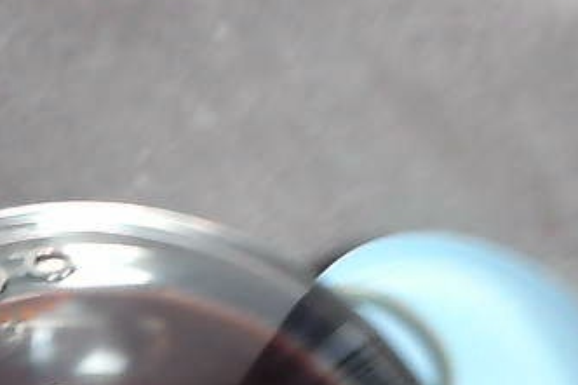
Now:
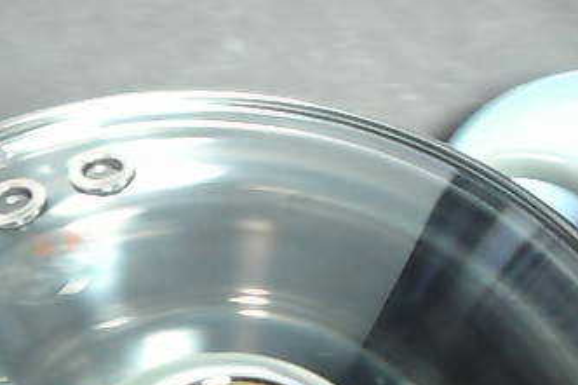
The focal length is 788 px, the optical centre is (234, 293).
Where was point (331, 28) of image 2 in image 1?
[223, 179]
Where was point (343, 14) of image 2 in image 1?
[233, 169]
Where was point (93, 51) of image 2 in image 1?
[20, 171]
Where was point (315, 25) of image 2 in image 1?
[210, 174]
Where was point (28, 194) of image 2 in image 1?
out of view
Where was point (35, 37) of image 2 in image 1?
out of view
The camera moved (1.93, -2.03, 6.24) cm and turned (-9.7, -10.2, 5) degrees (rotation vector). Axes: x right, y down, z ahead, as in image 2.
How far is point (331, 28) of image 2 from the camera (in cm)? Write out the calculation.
Same point in image 1: (223, 179)
Lens distortion: small
Without the rotation = (223, 179) rotated by (9.7, 10.2, -5) degrees = (350, 31)
Parallax in x = 350 - 331 = 19 px
Pixels from centre = 350 - 234 = 116 px
Depth = (focal length · move right - pixels from centre · move ahead) / parallax = (788 · 1.93 - 116 · 6.24) / 19 = (1520.84 - 723.84) / 19 = 797 / 19 = 41.9 cm
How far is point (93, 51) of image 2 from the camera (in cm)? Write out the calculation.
Same point in image 1: (20, 171)
Lens distortion: small
Without the rotation = (20, 171) rotated by (9.7, 10.2, -5) degrees = (144, 49)
Parallax in x = 144 - 93 = 51 px
Pixels from centre = 144 - 234 = -90 px
Depth = (focal length · move right - pixels from centre · move ahead) / parallax = (788 · 1.93 - (-90) · 6.24) / 51 = (1520.84 - (-561.6)) / 51 = 2082.44 / 51 = 40.8 cm
